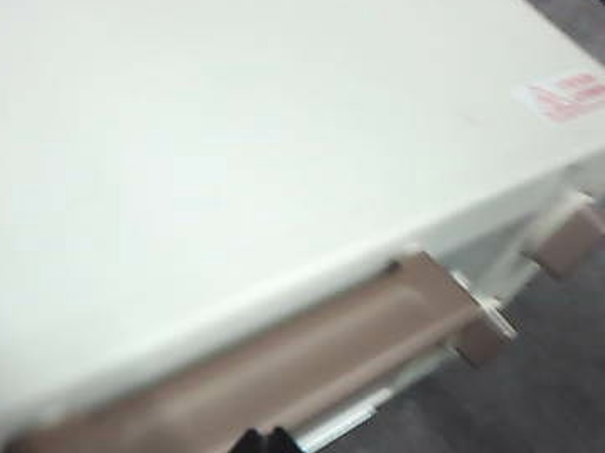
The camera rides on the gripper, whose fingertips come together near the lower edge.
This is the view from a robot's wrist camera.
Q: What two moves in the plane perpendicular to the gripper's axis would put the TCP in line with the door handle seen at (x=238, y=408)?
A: Left: 8 millimetres, down: 23 millimetres
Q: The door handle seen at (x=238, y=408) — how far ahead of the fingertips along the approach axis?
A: 51 millimetres
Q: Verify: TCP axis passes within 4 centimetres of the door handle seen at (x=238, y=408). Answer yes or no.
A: Yes
